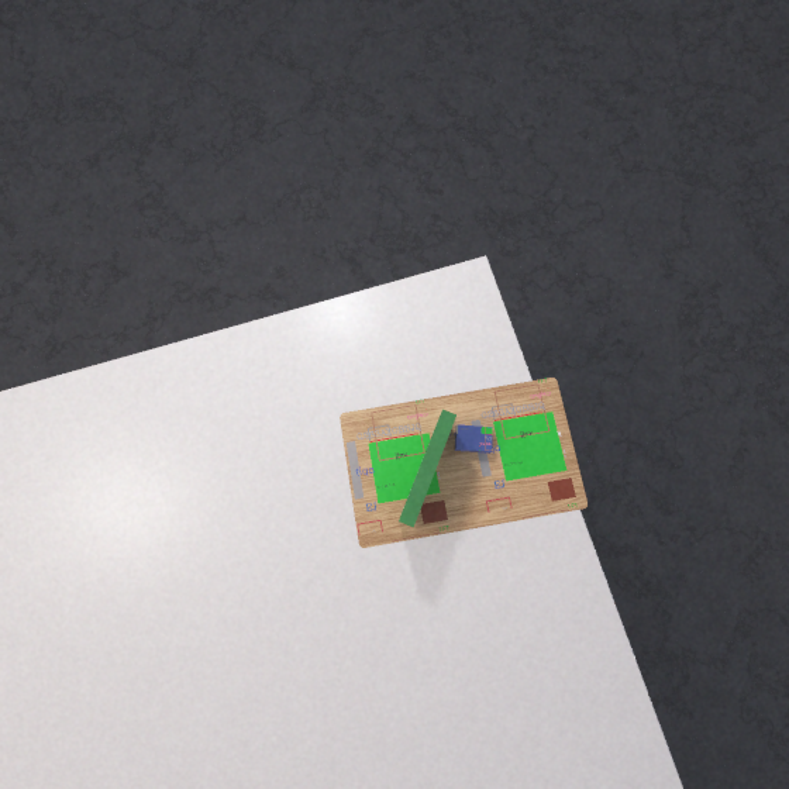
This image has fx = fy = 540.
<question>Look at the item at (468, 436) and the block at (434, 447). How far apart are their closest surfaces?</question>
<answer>0.9 centimetres.</answer>
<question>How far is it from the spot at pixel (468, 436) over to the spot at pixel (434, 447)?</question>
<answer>10.9 centimetres.</answer>
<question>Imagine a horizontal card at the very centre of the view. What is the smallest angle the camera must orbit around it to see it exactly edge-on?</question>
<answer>77°.</answer>
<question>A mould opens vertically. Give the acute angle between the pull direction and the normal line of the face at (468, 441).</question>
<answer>1°.</answer>
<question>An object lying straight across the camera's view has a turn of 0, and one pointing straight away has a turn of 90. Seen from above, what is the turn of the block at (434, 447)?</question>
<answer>68°.</answer>
